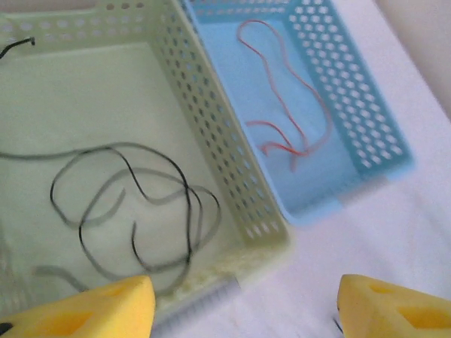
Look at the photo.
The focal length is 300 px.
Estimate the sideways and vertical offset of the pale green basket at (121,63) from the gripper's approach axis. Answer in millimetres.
Move 135 millimetres left and 48 millimetres up.
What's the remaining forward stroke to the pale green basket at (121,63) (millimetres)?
275 millimetres.
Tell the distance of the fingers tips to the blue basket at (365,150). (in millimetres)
Estimated at 353 millimetres.
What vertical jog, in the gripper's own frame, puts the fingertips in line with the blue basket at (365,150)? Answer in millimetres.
The gripper should go 64 millimetres down.
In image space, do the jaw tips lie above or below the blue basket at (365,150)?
The jaw tips appear below the blue basket at (365,150) in the image.
